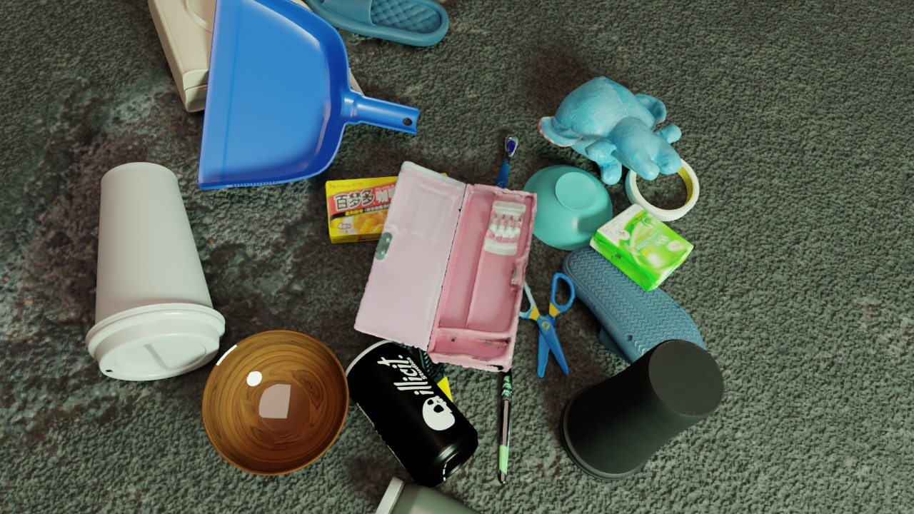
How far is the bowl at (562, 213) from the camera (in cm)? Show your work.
Opposite edges: (523, 190), (606, 190)
Real size across the line of sight ~ 10.5 cm
Apparent size = 606 - 523 = 83 px
Focal length ~ 660 px
Depth = focal length * real size / apparent size = 660 * 10.5 / 83 = 83.5 cm
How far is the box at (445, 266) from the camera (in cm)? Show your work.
Opposite edges: (480, 184), (435, 362)
Real size across the line of sight ~ 21.1 cm
Apparent size = sqrt((480 - 435)**2 + (362 - 184)**2) = 184 px
Depth = focal length * real size / apparent size = 660 * 21.1 / 184 = 75.7 cm
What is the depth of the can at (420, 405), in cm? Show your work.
Opposite edges: (361, 352), (455, 471)
Real size across the line of sight ~ 16.0 cm
Apparent size = sqrt((455 - 361)**2 + (471 - 352)**2) = 152 px
Depth = focal length * real size / apparent size = 660 * 16.0 / 152 = 69.5 cm
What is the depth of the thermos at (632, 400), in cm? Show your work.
Opposite edges: (569, 455), (713, 358)
Real size across the line of sight ~ 17.6 cm
Apparent size = sqrt((713 - 569)**2 + (455 - 358)**2) = 174 px
Depth = focal length * real size / apparent size = 660 * 17.6 / 174 = 66.8 cm
